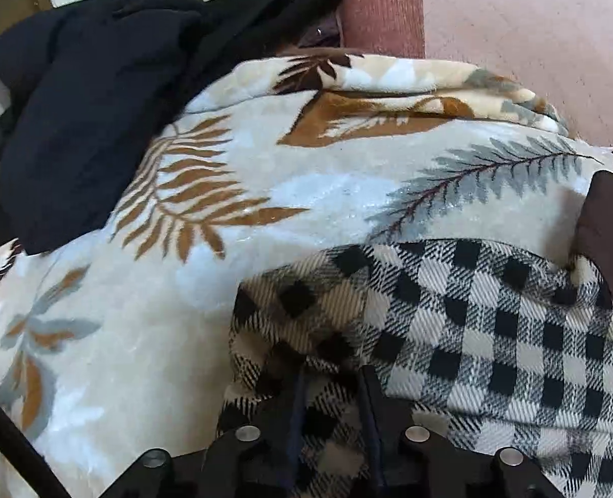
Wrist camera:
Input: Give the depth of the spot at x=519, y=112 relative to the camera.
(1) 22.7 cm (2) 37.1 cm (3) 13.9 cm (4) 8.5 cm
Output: 1
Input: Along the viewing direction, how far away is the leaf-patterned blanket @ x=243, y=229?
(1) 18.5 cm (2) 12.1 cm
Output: 1
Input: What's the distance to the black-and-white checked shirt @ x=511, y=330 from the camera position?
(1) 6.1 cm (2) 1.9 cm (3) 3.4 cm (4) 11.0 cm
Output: 4
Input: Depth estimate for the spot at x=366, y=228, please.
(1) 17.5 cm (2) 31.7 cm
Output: 1
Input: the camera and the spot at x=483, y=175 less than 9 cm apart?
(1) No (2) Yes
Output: 1
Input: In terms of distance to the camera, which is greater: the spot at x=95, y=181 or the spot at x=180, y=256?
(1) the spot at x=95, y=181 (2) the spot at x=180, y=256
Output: 1
